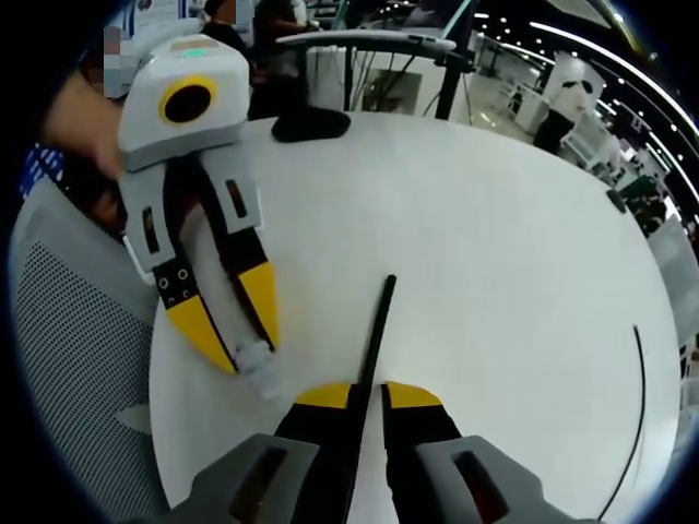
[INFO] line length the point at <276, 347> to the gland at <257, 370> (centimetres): 1.8
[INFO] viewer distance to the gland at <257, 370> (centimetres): 11.4
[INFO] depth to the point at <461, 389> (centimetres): 12.2
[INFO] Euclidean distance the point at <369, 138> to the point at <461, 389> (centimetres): 28.3
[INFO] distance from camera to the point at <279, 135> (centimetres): 24.1
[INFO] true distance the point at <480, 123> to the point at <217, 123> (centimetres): 329.2
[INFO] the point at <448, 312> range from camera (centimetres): 14.9
